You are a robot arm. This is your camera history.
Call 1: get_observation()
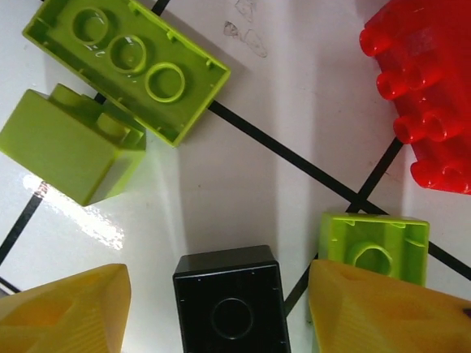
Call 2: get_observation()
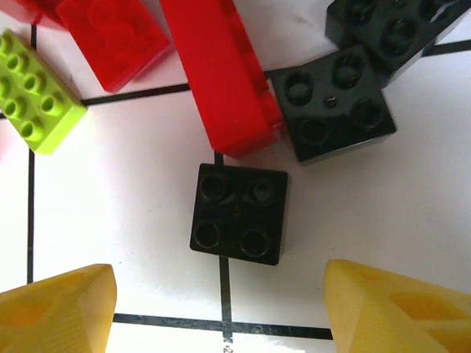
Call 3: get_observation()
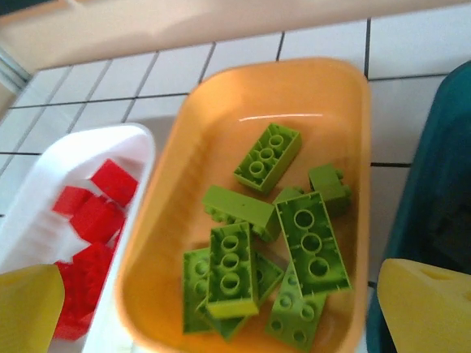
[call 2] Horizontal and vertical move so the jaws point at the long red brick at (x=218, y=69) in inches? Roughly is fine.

right 0, up 2

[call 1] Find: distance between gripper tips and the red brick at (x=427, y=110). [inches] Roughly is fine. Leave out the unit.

3

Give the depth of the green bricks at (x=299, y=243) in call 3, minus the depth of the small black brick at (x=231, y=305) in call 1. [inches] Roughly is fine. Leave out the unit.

4

